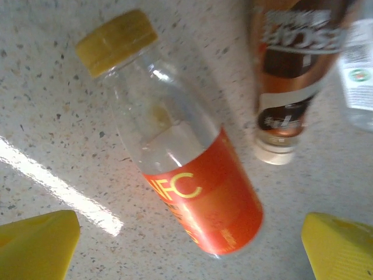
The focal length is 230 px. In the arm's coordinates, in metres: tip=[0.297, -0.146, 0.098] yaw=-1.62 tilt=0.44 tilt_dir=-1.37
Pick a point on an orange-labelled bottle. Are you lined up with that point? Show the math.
Orange-labelled bottle: pixel (204, 204)
Going straight down, the gripper lands at: (165, 184)
Offset right in the image ≈ 0.020 m
Offset up in the image ≈ -0.014 m
Image right, in the arm's axes = (cos(yaw), sin(yaw)) = (cos(-1.62), sin(-1.62)) = (-0.049, -0.999)
Image up, in the arm's axes = (-sin(yaw), cos(yaw)) = (0.999, -0.049)
Move = offset right · image right + offset up · image up = 0.020 · (-0.049, -0.999) + (-0.014) · (0.999, -0.049) = (-0.015, -0.019) m
New position = tip + move = (0.297, -0.146) + (-0.015, -0.019) = (0.282, -0.165) m
Length of the move = √((-0.015)² + (-0.019)²) = 0.024 m
Lined up (within 0.02 m)? 0.024 ≥ 0.02, so no
